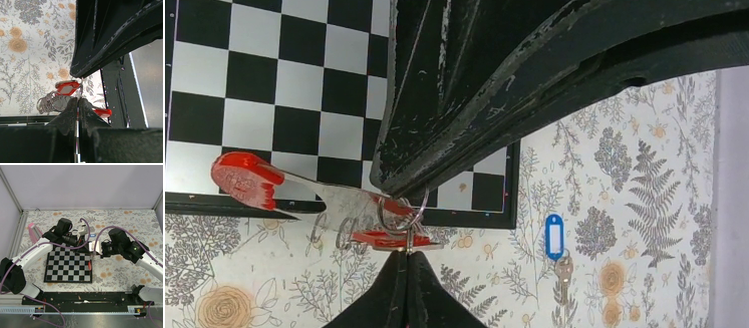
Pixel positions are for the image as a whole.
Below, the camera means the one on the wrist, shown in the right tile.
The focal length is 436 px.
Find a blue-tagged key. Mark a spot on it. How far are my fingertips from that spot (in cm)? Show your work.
Where the fingertips would meet: pixel (407, 260), depth ≈ 14.9 cm
Blue-tagged key: pixel (552, 236), depth ≈ 46.3 cm
Ahead = object depth - fingertip depth = 46.3 - 14.9 = 31.4 cm
Right of the fingertips ≈ 15.3 cm
Down from the fingertips ≈ 1.3 cm
Straight-line distance = sqrt(ahead^2 + right^2 + down^2) = sqrt(31.4^2 + 15.3^2 + 1.3^2) = 35.0 cm
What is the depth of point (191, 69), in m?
0.308
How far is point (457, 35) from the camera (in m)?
0.124
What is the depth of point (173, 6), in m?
0.304
